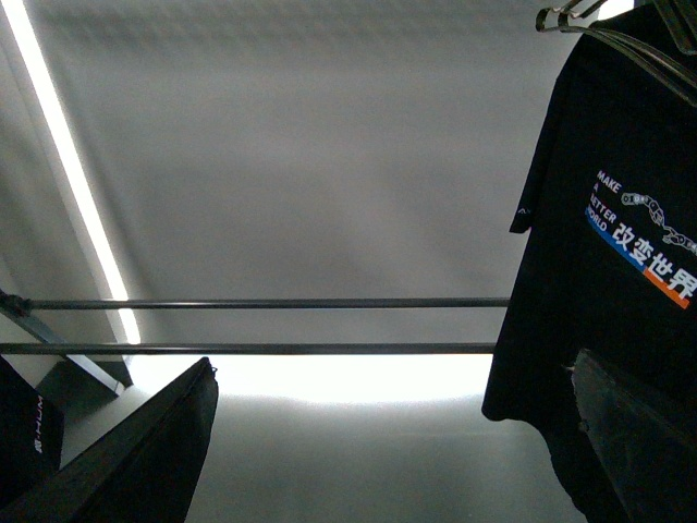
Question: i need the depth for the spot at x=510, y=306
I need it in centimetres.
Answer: 79.3cm.

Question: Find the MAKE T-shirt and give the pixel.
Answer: x=620, y=271

